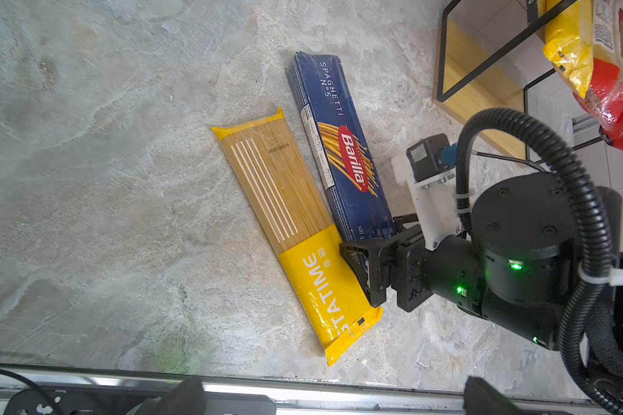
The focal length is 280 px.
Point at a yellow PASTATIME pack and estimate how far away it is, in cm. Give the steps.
Position in the image: (340, 312)
Edges: (301, 242), (357, 339)
Apparent span = √((357 - 301)² + (339 - 242)²) = 112 px
Real span ≈ 12.2 cm
Distance from the camera = focal length · real span / apparent span = 280 · 12.2 / 112 = 30.5 cm
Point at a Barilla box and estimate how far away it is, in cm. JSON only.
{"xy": [345, 164], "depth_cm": 34.7}
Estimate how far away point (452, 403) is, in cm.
40.5
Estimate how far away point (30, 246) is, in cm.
22.1
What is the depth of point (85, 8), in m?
0.266
